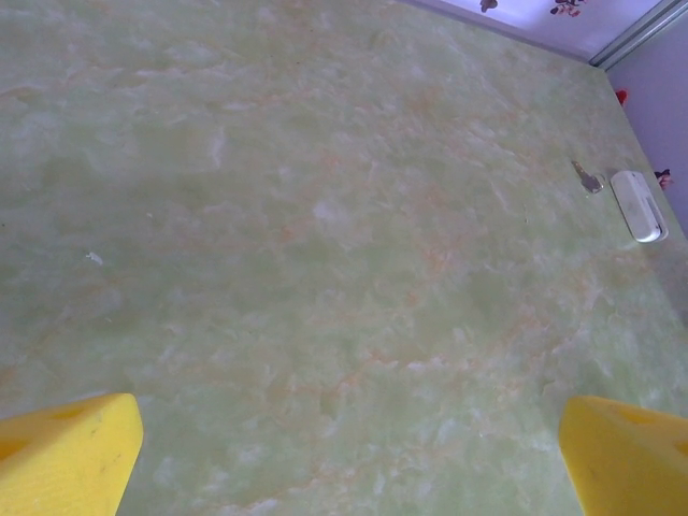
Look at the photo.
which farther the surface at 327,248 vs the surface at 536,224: The surface at 536,224
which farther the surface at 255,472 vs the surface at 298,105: The surface at 298,105
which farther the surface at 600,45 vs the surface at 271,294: The surface at 600,45
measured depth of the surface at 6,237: 25.0 cm
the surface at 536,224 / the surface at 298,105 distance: 30.4 cm
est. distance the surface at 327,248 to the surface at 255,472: 17.1 cm
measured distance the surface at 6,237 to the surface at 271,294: 16.5 cm
